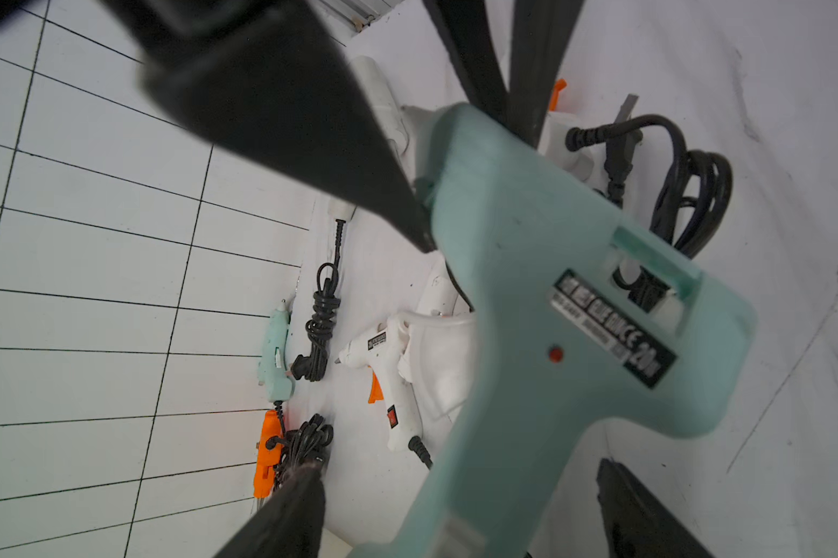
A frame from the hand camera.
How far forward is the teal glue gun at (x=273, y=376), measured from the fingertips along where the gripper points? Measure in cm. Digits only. 29.3
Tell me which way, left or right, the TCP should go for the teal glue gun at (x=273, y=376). left
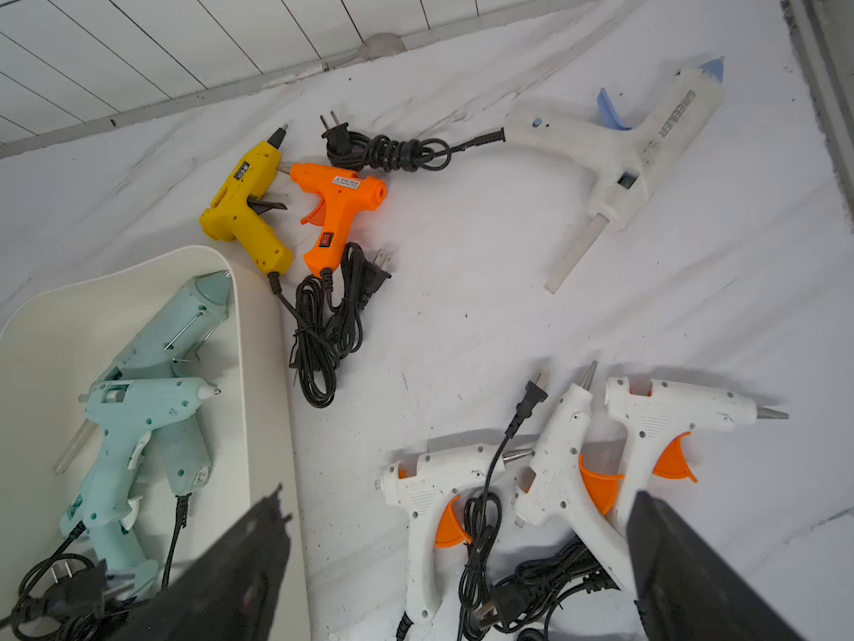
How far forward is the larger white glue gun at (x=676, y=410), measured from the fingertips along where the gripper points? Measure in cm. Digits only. 18.5
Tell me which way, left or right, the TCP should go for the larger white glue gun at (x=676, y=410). right
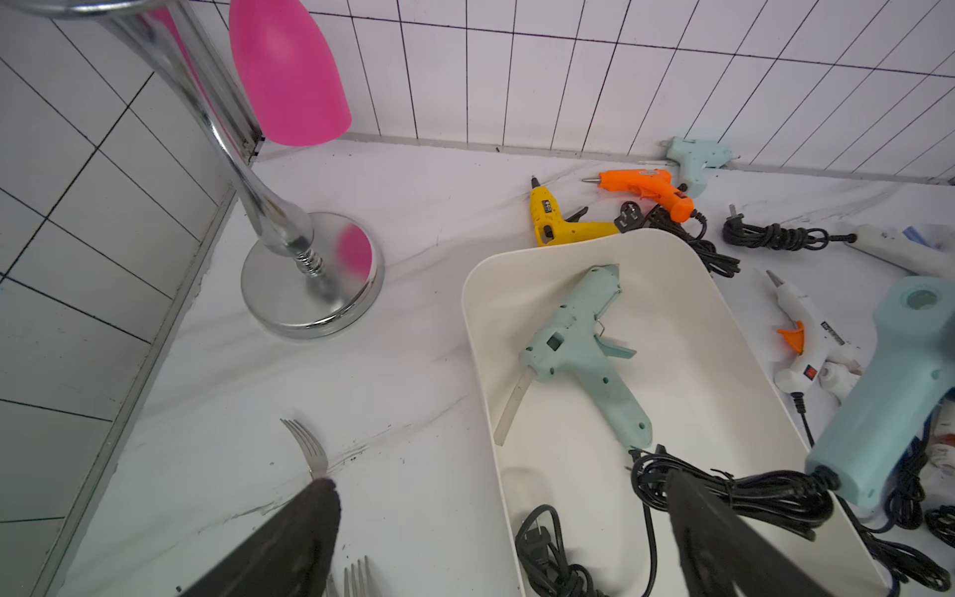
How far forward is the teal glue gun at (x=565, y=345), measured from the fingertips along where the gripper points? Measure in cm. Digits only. 22.2
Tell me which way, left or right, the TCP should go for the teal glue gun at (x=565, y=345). right
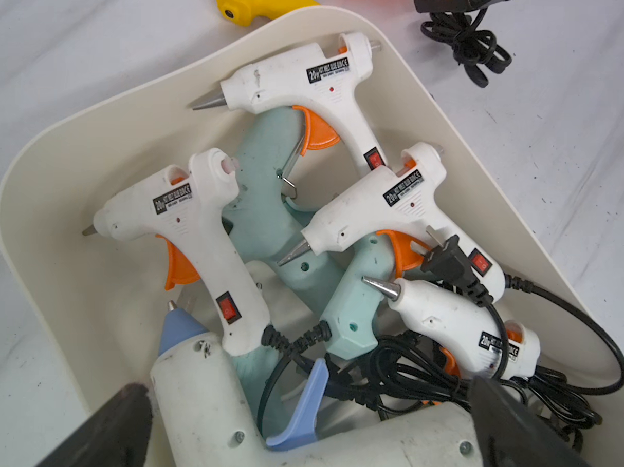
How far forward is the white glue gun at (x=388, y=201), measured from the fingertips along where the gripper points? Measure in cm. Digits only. 12.5
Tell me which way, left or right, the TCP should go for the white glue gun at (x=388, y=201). right
